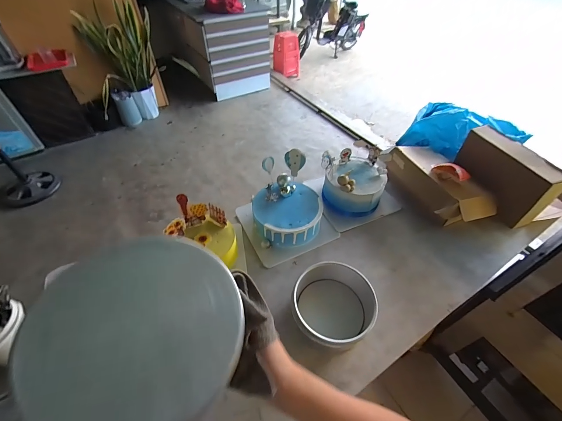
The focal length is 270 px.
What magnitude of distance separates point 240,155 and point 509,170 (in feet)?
6.015

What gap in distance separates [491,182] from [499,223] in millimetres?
142

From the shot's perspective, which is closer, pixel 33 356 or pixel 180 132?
pixel 33 356

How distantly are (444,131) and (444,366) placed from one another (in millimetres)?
963

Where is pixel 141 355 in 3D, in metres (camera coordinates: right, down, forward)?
(-0.123, 0.127, 0.234)

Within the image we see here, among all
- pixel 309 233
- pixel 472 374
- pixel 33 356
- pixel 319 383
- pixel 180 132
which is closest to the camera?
pixel 33 356

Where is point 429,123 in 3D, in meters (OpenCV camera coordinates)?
(0.578, -0.340, 1.041)

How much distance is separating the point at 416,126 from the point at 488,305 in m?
0.687

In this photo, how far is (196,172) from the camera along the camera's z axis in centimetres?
219.5

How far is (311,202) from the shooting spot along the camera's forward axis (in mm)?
843

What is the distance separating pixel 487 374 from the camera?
3.626 ft

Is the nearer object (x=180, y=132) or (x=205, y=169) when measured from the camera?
(x=205, y=169)

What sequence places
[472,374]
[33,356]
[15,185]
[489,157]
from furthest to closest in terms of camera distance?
[15,185] > [472,374] > [489,157] > [33,356]

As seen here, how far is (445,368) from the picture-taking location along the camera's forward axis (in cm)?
111.2

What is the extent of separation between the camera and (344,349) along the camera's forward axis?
63.0 centimetres

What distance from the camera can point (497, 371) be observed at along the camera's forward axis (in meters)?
1.094

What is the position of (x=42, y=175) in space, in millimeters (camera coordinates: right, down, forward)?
(-1860, -273, 2074)

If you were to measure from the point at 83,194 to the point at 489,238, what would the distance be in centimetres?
246.2

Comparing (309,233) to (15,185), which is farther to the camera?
(15,185)

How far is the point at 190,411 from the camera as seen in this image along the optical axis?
0.227 metres

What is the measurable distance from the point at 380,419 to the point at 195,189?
198.5 centimetres

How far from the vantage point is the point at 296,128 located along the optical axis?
8.710 ft

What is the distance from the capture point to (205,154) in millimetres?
2332
